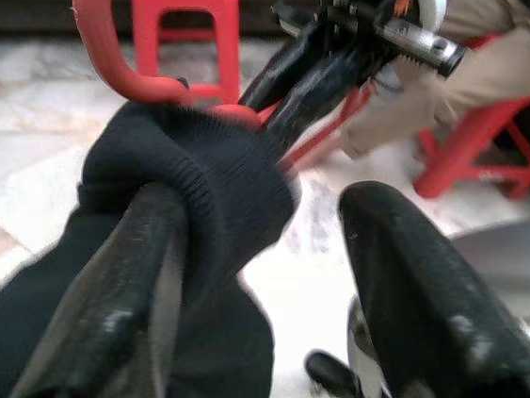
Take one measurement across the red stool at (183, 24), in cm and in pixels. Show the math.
Actual size ≈ 27.1 cm
Opposite edges: (134, 24), (238, 24)
Size in pixels = 238 - 134 = 104 px
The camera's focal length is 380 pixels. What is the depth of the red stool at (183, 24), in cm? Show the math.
Distance = focal length × actual size / size in pixels = 380 × 27.1 / 104 = 99.0 cm
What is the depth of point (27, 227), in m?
0.924
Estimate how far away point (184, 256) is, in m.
0.079
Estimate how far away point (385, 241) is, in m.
0.074
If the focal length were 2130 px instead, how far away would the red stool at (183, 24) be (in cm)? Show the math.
Distance = focal length × actual size / size in pixels = 2130 × 27.1 / 104 = 555.0 cm
